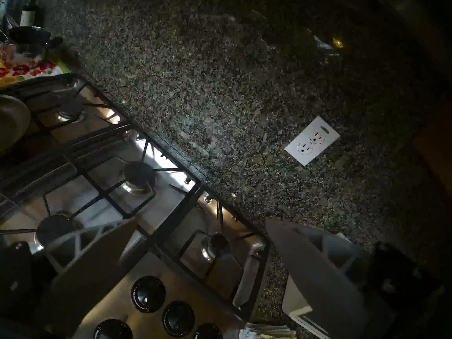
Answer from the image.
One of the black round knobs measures 66 mm across.
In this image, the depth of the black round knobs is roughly 339 mm.
